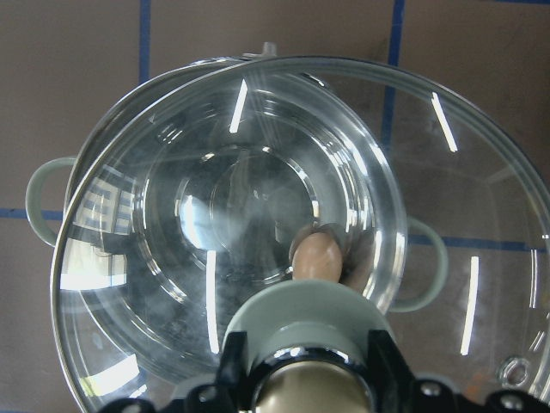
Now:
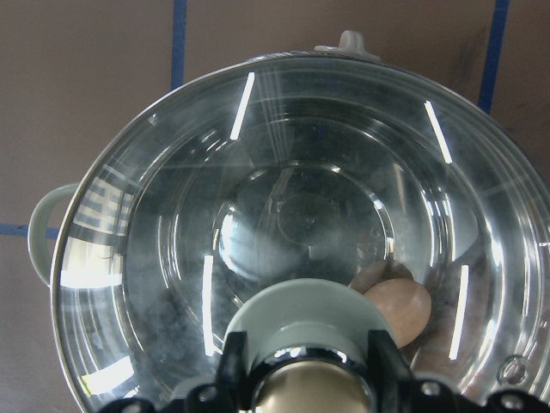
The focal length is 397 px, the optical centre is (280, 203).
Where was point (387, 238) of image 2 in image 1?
[312, 202]
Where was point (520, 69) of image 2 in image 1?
[414, 71]
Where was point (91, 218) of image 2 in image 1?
moved
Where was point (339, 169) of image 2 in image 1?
[269, 148]
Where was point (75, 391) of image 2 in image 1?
moved
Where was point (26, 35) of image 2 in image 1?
[18, 47]
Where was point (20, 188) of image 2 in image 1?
[11, 174]
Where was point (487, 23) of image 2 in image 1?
[387, 36]
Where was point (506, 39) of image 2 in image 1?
[402, 48]
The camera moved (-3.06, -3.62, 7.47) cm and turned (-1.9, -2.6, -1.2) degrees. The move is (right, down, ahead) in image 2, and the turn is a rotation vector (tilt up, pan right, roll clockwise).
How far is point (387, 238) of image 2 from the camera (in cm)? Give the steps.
In image 1: (312, 202)
Lens distortion: small
With the camera's turn undone = (312, 202) rotated by (1.9, 2.6, 1.2) degrees = (330, 190)
Parallax in x = 330 - 387 = -57 px
Pixels from centre = 330 - 280 = 50 px
Depth = (focal length · move right - pixels from centre · move ahead) / parallax = (397 · (-3.06) - 50 · 7.47) / (-57) = (-1214.82 - 373.5) / (-57) = -1588.32 / (-57) = 27.9 cm
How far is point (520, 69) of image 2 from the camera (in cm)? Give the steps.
In image 1: (414, 71)
Lens distortion: small
With the camera's turn undone = (414, 71) rotated by (1.9, 2.6, 1.2) degrees = (439, 57)
Parallax in x = 439 - 520 = -81 px
Pixels from centre = 439 - 280 = 159 px
Depth = (focal length · move right - pixels from centre · move ahead) / parallax = (397 · (-3.06) - 159 · 7.47) / (-81) = (-1214.82 - 1187.73) / (-81) = -2402.55 / (-81) = 29.7 cm
